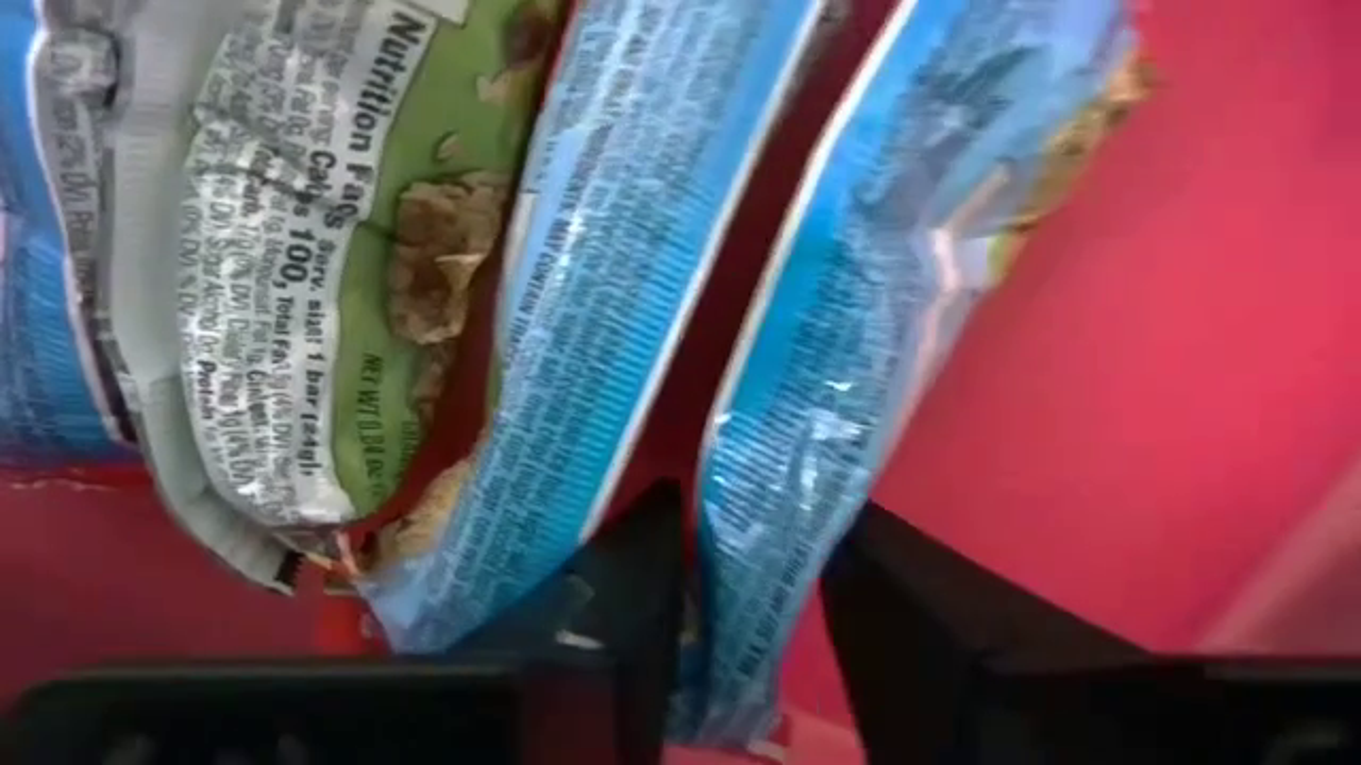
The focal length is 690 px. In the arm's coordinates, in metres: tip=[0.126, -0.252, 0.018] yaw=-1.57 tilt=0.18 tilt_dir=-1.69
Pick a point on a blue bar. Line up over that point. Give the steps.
Blue bar: pixel (851, 319)
Spot straight below the gripper: (750, 508)
Gap right in the image ≈ 0.004 m
Gap up in the image ≈ 0.037 m
Image right, in the arm's axes = (cos(yaw), sin(yaw)) = (cos(-1.57), sin(-1.57)) = (0.001, -1.000)
Image up, in the arm's axes = (-sin(yaw), cos(yaw)) = (1.000, 0.001)
Move = gap right * image right + gap up * image up = 0.004 * (0.001, -1.000) + 0.037 * (1.000, 0.001) = (0.037, -0.004) m
Target = tip + move = (0.126, -0.252) + (0.037, -0.004) = (0.163, -0.256) m
Length of the move = sqrt(0.037^2 + (-0.004)^2) = 0.037 m
Lined up before moving (within 0.02 m)? 0.037 >= 0.02, so no
